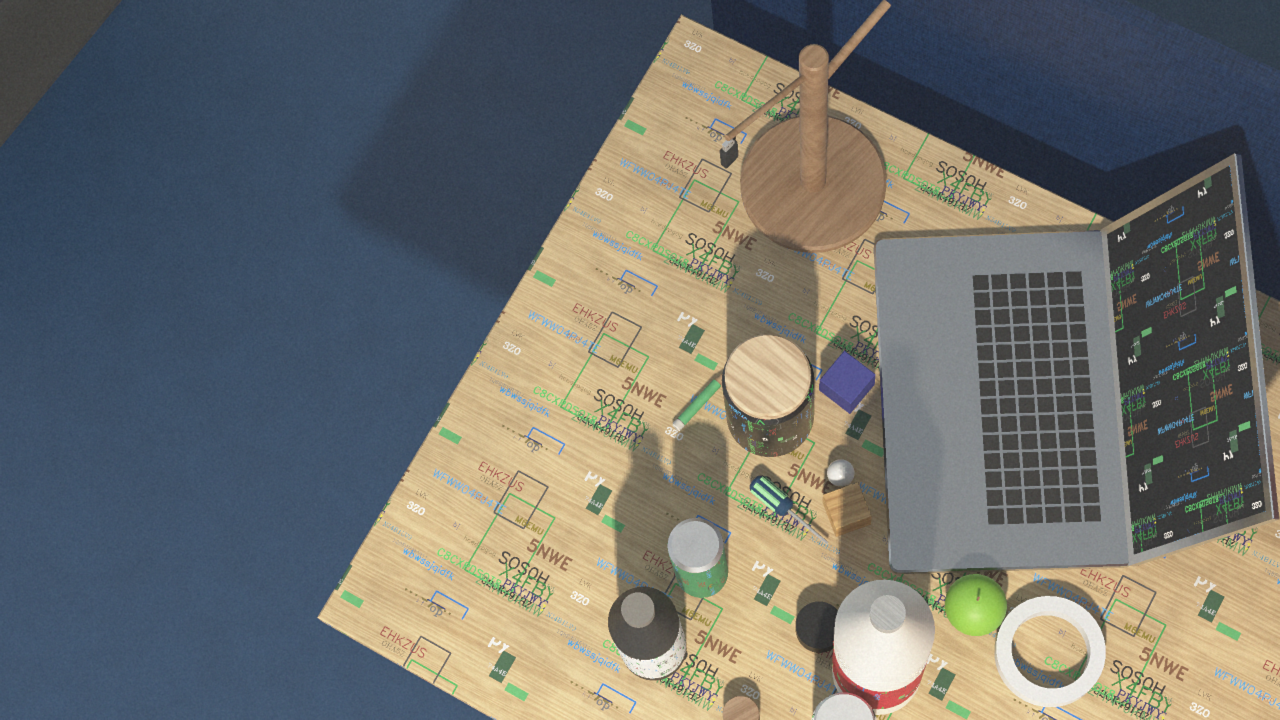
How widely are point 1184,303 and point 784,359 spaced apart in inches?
15.44

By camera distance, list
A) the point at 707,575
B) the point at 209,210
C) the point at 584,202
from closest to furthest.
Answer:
the point at 707,575, the point at 584,202, the point at 209,210

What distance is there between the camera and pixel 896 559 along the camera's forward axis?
2.12 metres

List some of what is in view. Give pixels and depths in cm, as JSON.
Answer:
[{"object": "bottle", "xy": [882, 644], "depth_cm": 183.3}, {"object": "jar", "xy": [769, 395], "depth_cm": 203.7}]

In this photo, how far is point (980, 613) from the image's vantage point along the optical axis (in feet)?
6.74

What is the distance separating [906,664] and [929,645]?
0.03 metres

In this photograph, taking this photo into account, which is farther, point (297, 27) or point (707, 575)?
point (297, 27)

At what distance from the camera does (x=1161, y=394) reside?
2.08 meters

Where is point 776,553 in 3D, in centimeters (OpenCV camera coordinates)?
(13.7, 19.5, 214.3)

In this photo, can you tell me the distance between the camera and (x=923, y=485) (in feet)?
7.02

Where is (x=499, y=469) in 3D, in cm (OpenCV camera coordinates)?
(-14.4, 11.3, 219.0)

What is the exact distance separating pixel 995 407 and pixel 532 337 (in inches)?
19.02

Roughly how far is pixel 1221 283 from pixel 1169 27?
0.805ft

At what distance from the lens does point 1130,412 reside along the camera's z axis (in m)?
2.12

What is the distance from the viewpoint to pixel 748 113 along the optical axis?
228.6cm

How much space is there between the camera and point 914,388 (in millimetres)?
2170

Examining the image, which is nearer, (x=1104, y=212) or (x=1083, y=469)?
(x=1083, y=469)

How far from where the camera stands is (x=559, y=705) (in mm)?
2114
